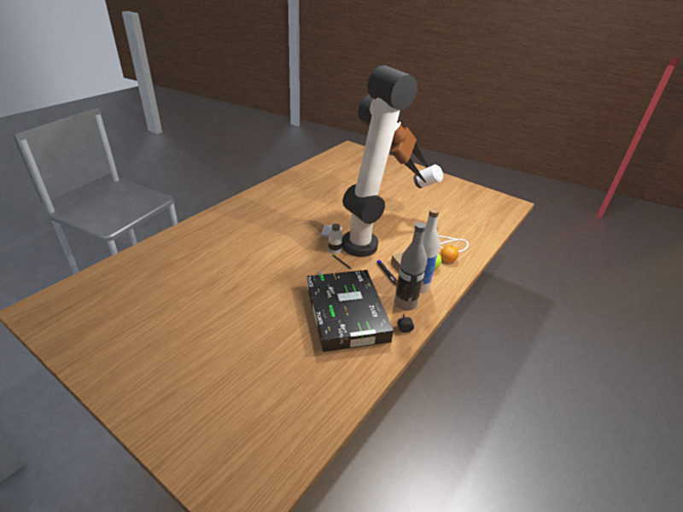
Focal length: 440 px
### How much distance separates the camera from the spot at pixel (76, 258)?
2.55 metres

### How much distance separates the camera from the bottle near (411, 271)?
1.30 metres

### How much distance separates the camera from the jar near (429, 177)?
1.64 metres

